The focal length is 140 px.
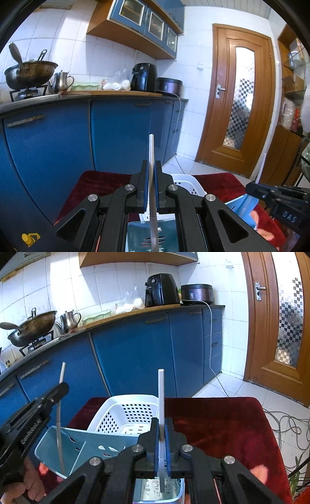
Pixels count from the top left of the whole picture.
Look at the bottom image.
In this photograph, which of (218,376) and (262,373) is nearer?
(262,373)

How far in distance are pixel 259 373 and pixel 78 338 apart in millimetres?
1509

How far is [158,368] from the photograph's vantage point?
84.1cm

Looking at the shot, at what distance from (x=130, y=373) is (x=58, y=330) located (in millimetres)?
647

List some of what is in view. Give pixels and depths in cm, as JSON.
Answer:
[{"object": "light blue tray", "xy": [74, 446], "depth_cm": 17.1}, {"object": "white slotted basket", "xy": [124, 408], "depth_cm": 30.2}, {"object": "dark red cloth", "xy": [223, 424], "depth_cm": 27.4}]

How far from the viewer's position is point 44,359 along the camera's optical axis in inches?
16.60

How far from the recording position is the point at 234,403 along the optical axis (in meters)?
0.322

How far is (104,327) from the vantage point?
0.556 metres

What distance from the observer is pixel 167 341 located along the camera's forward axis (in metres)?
0.822

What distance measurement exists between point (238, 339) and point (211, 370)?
44.0 cm

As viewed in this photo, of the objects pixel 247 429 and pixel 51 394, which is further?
pixel 247 429

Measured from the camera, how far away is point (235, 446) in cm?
21.6

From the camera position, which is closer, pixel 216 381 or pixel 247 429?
pixel 247 429

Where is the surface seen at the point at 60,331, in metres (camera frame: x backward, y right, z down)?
(-0.770, -0.675, -0.341)

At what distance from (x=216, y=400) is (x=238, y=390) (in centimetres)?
106.3

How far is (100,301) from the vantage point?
91.8 centimetres

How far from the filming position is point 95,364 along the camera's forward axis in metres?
0.584

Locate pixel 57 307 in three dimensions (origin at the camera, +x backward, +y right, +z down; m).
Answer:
(-0.720, -0.710, -0.520)
